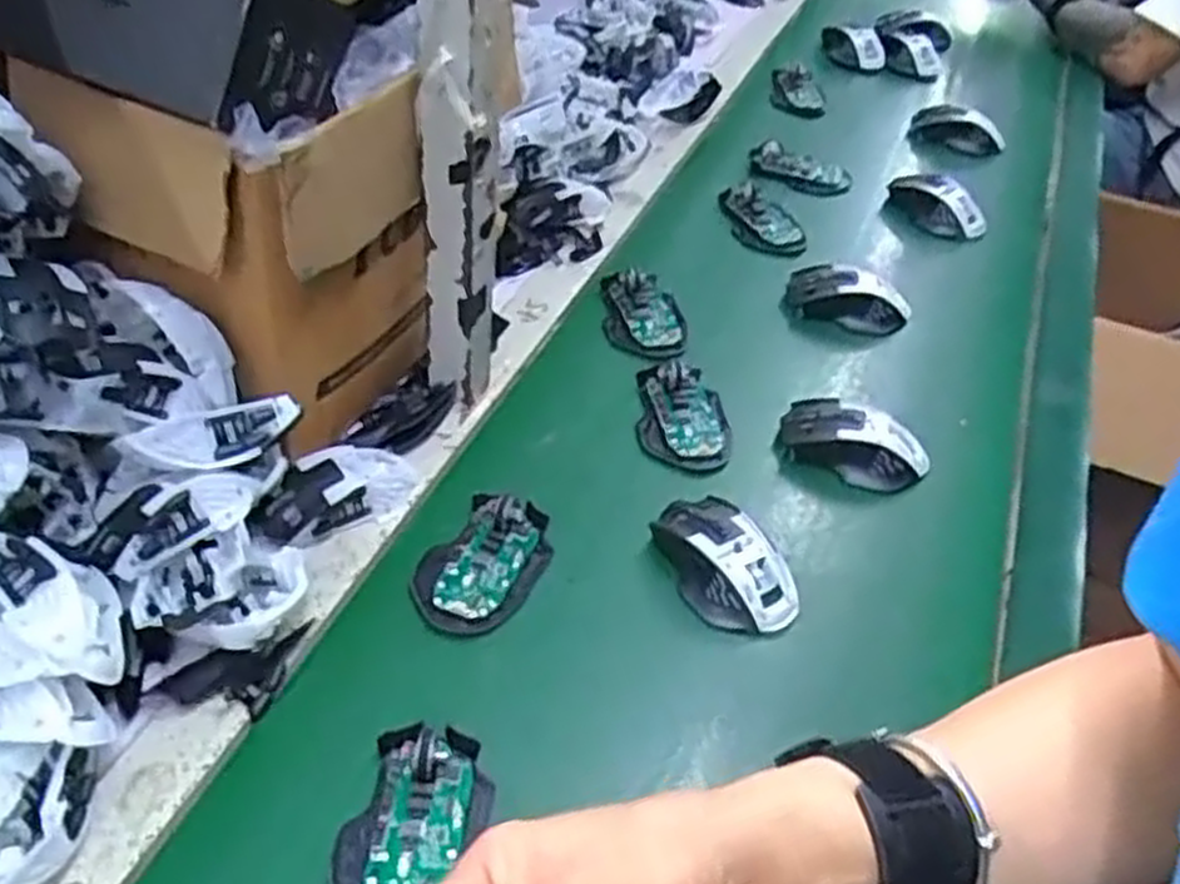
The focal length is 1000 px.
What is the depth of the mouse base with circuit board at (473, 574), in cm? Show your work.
Edges: (535, 506), (432, 629)
Actual size ≈ 10.8 cm
Size in pixels = sqrt((535 - 432)^2 + (629 - 506)^2) = 160 px
Depth = focal length * actual size / size in pixels = 1000 * 10.8 / 160 = 67.5 cm
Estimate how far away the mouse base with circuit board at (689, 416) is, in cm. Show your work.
Edges: (680, 359), (680, 469)
Actual size ≈ 8.8 cm
Size in pixels = 469 - 359 = 110 px
Depth = focal length * actual size / size in pixels = 1000 * 8.8 / 110 = 80.0 cm
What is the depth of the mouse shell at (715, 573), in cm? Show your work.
Edges: (673, 501), (780, 632)
Actual size ≈ 11.5 cm
Size in pixels = sqrt((780 - 673)^2 + (632 - 501)^2) = 169 px
Depth = focal length * actual size / size in pixels = 1000 * 11.5 / 169 = 68.0 cm
